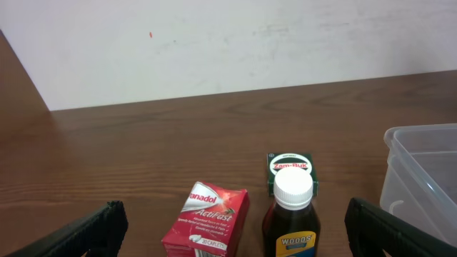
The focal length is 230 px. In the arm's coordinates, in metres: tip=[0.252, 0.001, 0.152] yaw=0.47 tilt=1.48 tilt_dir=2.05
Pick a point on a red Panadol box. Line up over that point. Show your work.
Red Panadol box: pixel (203, 235)
Where the gripper would land: below the picture
Gap right in the picture ~ -0.039 m
Gap up in the picture ~ 0.080 m
Picture right, in the arm's axes = (cos(yaw), sin(yaw)) = (cos(0.47), sin(0.47)) = (0.892, 0.453)
Picture up, in the arm's axes = (-sin(yaw), cos(yaw)) = (-0.453, 0.892)
Move = gap right * picture right + gap up * picture up = -0.039 * (0.892, 0.453) + 0.080 * (-0.453, 0.892) = (-0.071, 0.054) m
New position = tip + move = (0.252, 0.001) + (-0.071, 0.054) = (0.181, 0.055) m
Length of the move = sqrt((-0.071)**2 + 0.054**2) = 0.089 m
Lined up to begin with (within 0.02 m)? 0.089 >= 0.02, so no
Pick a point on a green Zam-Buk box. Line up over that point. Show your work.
Green Zam-Buk box: pixel (280, 160)
Where the gripper would land: below the picture
Gap right in the picture ~ 0.058 m
Gap up in the picture ~ 0.192 m
Picture right, in the arm's axes = (cos(yaw), sin(yaw)) = (cos(0.47), sin(0.47)) = (0.892, 0.453)
Picture up, in the arm's axes = (-sin(yaw), cos(yaw)) = (-0.453, 0.892)
Move = gap right * picture right + gap up * picture up = 0.058 * (0.892, 0.453) + 0.192 * (-0.453, 0.892) = (-0.035, 0.198) m
New position = tip + move = (0.252, 0.001) + (-0.035, 0.198) = (0.217, 0.199) m
Length of the move = sqrt((-0.035)**2 + 0.198**2) = 0.201 m
Lined up to begin with (within 0.02 m)? 0.201 >= 0.02, so no
